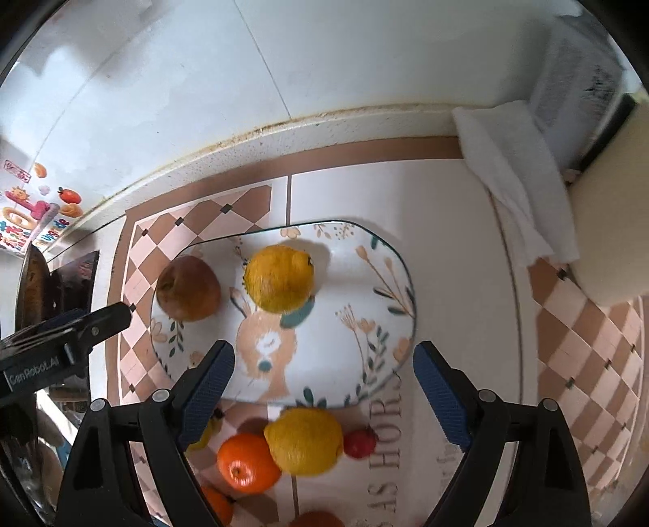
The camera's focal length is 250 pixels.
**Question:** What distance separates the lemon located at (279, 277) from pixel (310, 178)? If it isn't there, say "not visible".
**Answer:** 14.3 cm

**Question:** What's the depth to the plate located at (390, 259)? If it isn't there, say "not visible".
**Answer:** 20.2 cm

